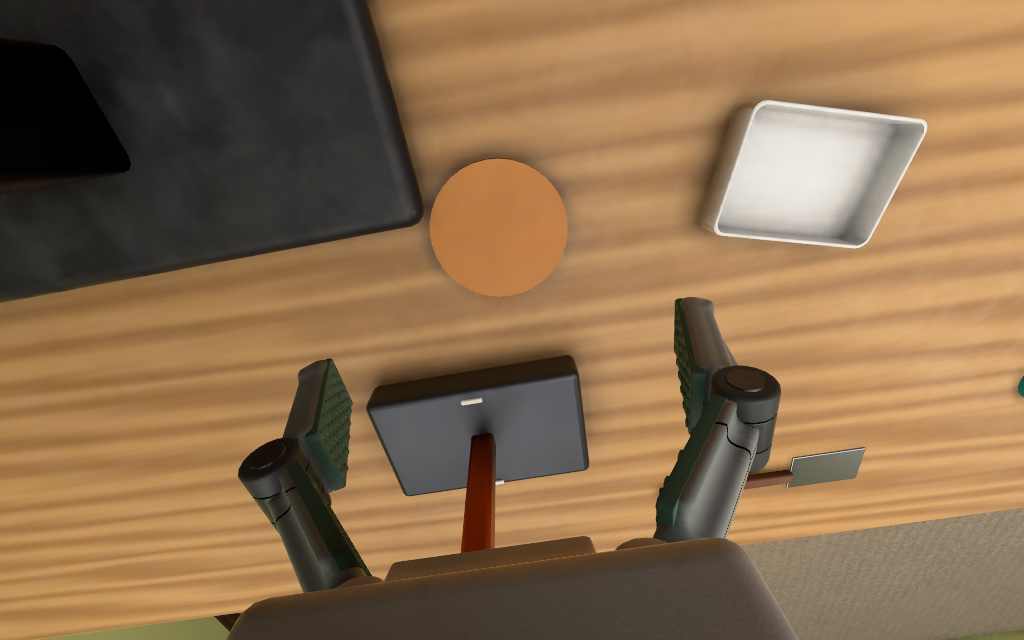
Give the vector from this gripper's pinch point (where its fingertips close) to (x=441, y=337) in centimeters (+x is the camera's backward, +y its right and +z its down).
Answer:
(-23.1, -7.0, 0.4)

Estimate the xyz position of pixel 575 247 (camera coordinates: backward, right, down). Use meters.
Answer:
(-0.350, 0.059, -0.067)

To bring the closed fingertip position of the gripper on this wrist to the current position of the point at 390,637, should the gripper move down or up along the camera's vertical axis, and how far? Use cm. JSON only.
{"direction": "down", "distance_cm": 2.8}

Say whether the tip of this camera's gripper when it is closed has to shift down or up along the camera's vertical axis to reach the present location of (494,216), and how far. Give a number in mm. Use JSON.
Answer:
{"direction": "up", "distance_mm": 102}

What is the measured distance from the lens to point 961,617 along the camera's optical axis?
86.28 inches

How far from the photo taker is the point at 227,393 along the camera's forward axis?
16.24 inches

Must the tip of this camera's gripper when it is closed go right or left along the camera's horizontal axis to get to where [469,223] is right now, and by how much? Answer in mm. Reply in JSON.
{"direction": "left", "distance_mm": 34}

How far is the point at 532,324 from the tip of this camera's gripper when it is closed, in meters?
0.23

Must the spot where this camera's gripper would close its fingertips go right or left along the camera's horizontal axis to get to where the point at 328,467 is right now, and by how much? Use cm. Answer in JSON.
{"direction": "left", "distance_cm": 5.5}

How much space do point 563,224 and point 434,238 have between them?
4.45 inches

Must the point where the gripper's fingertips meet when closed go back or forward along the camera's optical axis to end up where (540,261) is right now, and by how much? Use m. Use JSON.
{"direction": "forward", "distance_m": 0.184}

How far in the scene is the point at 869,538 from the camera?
1.82 meters

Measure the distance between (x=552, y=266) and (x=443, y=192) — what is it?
0.11m

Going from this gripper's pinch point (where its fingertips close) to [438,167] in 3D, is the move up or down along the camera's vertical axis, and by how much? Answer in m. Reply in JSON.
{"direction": "up", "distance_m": 0.142}

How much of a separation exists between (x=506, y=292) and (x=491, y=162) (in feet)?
0.37

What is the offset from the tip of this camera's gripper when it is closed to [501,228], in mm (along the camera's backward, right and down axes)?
(-169, -6, -93)

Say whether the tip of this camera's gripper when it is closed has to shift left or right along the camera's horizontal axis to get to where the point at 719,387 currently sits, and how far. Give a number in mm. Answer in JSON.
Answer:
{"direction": "right", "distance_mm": 57}

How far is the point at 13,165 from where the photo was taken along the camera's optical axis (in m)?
0.21

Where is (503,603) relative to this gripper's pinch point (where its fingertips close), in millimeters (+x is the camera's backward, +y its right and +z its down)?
(107, 2, 24)

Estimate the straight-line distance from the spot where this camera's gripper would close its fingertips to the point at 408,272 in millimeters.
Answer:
228
